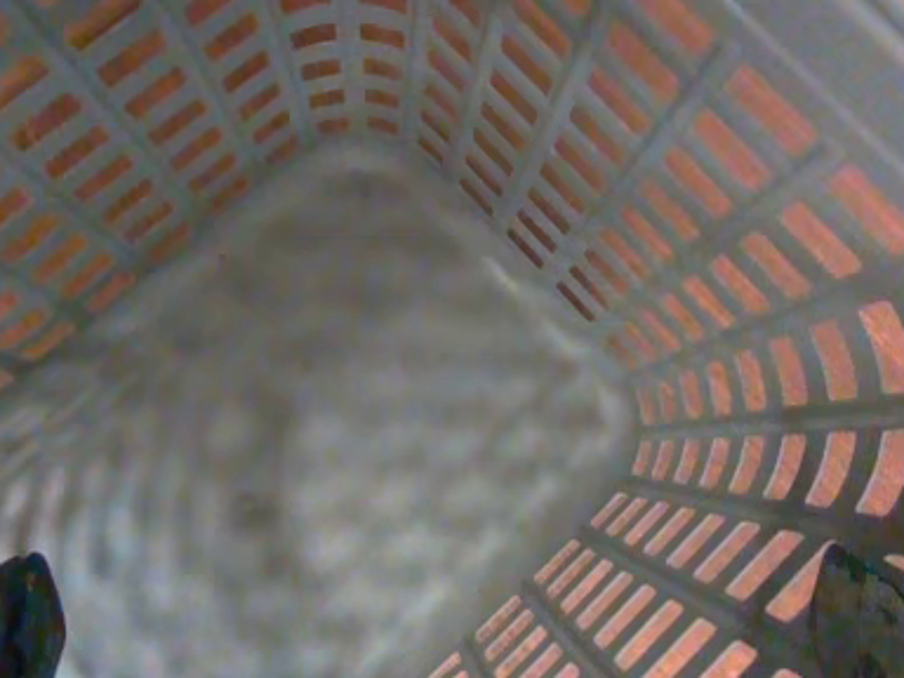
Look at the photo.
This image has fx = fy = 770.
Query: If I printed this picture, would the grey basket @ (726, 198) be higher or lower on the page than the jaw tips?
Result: higher
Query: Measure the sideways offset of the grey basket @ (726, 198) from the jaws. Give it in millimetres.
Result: 84 mm right
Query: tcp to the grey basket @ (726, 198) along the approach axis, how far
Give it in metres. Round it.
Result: roughly 0.15 m
